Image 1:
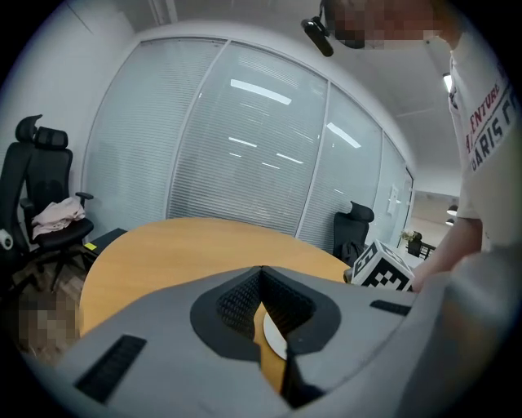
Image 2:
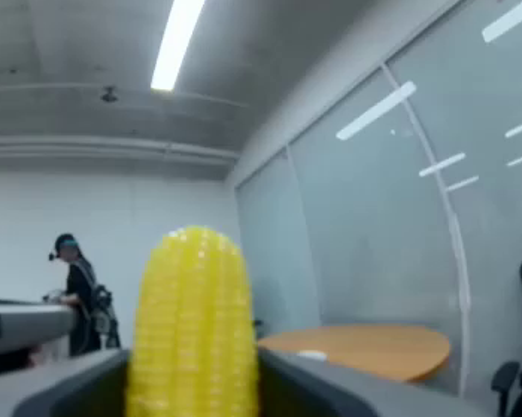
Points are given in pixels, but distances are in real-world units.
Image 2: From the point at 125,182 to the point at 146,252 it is 99.0 cm.
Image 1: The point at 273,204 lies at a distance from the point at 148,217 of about 99.8 cm.
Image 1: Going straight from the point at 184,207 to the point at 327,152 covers 129.2 cm.
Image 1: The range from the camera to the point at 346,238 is 105.5 cm.
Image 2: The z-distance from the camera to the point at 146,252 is 240.4 cm.
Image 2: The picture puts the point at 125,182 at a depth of 256.5 cm.
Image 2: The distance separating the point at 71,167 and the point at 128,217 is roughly 107.2 cm.
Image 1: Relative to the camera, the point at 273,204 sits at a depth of 96.3 cm.
